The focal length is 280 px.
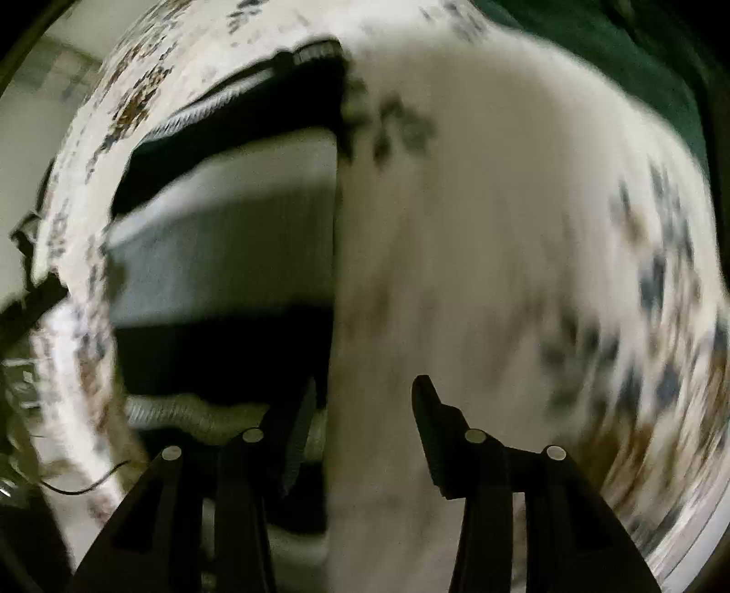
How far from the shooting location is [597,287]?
0.105 metres

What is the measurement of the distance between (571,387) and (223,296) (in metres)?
0.182

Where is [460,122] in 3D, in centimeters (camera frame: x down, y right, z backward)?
(-9.5, 4.9, -11.7)

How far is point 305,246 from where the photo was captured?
131 mm

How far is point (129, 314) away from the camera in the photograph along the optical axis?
15.1 centimetres

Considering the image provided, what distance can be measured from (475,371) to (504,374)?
14 millimetres

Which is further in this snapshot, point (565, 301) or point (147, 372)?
point (147, 372)

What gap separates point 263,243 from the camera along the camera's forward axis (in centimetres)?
13.4

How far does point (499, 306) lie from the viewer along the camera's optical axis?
11.7 centimetres

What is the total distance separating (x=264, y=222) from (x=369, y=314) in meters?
0.070

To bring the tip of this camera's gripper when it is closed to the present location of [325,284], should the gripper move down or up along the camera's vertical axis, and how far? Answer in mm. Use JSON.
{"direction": "up", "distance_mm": 48}

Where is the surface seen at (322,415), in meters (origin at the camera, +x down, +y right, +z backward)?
(0.051, -0.020, -0.132)

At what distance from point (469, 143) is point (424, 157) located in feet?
0.083

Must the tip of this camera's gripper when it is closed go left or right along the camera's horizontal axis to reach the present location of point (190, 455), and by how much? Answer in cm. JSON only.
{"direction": "left", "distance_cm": 5.4}

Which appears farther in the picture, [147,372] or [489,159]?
[147,372]

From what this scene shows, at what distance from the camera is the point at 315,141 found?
5.13 inches

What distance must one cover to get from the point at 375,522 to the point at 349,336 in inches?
4.31

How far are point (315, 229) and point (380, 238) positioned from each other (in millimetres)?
31

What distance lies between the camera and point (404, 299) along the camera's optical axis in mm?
124

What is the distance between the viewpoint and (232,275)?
137mm

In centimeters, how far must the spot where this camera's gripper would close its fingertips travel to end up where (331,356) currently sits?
2.2

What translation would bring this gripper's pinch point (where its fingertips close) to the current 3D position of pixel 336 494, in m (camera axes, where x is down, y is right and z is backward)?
(0.065, -0.016, -0.004)

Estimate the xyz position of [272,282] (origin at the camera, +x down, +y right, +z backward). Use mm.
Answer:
(-13, -44, -133)

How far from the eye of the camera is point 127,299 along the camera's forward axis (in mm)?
152
